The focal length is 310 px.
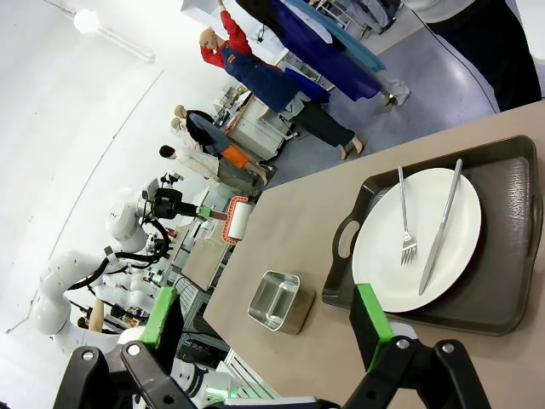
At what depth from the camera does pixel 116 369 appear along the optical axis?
83mm

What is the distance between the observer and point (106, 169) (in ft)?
14.149

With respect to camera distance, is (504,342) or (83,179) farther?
(83,179)

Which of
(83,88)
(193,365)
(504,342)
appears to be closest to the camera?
(504,342)

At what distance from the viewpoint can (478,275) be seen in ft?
1.132

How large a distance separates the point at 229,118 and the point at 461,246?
176.16 inches

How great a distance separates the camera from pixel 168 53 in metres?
4.778

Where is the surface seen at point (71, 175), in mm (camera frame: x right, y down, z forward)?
(-3105, -517, 4035)

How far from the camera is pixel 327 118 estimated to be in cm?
251.9

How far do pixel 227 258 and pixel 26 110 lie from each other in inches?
173.40

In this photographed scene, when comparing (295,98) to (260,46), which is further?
(260,46)

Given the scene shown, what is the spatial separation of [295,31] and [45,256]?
447.9 centimetres

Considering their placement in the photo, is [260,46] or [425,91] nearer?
[425,91]

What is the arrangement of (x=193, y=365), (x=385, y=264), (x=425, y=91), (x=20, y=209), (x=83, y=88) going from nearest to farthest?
(x=385, y=264), (x=193, y=365), (x=425, y=91), (x=20, y=209), (x=83, y=88)

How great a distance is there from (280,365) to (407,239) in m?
0.372

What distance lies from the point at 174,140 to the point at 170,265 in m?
2.122

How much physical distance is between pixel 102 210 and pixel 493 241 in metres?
4.870

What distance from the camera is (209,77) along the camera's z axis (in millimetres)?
5178

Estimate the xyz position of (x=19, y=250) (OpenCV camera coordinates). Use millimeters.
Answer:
(-3863, 614, 3539)

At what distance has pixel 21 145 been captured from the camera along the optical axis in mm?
3628

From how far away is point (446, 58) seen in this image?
2.014 metres

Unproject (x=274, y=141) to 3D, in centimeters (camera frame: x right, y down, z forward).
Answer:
(1.9, -99.5, 442.2)

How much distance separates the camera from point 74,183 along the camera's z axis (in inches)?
159.60
